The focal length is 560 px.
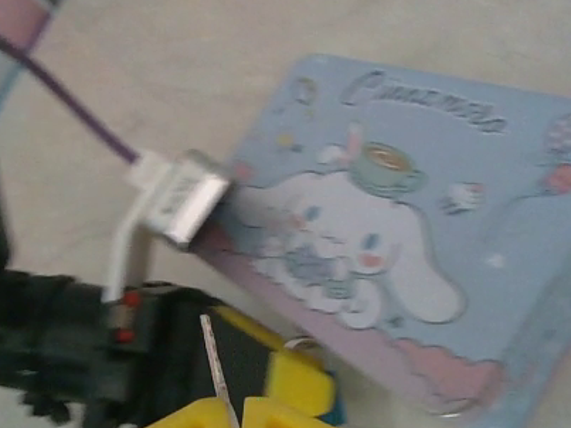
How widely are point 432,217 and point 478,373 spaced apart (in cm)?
6.3

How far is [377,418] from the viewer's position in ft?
0.906

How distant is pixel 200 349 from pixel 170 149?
0.870ft

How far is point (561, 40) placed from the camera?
327 mm

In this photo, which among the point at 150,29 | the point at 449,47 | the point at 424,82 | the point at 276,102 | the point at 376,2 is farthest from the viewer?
the point at 150,29

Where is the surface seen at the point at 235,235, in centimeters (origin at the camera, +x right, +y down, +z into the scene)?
(-2.5, 1.1, 27.7)

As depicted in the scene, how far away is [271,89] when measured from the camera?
437mm

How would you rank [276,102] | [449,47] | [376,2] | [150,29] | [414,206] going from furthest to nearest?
[150,29] → [376,2] → [449,47] → [276,102] → [414,206]

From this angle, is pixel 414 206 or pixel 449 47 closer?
pixel 414 206

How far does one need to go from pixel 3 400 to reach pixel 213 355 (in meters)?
0.291

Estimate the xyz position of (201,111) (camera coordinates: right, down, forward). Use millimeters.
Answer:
(-72, -87, 471)

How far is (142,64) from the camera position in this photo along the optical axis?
56.3 cm

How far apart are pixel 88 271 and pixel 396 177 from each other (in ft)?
0.978

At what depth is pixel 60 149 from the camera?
1.870 ft

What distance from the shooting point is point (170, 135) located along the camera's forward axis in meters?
0.477

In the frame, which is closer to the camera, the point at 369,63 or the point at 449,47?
the point at 369,63

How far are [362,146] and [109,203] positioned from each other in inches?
11.28

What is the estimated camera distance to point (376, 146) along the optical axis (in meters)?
0.258

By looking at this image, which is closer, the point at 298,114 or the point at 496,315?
the point at 496,315

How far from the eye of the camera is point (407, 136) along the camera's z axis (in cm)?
25.1

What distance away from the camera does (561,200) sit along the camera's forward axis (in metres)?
0.204

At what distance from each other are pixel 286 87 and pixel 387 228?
113 millimetres

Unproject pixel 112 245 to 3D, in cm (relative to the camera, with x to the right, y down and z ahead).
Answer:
(-14.3, 2.6, 44.8)
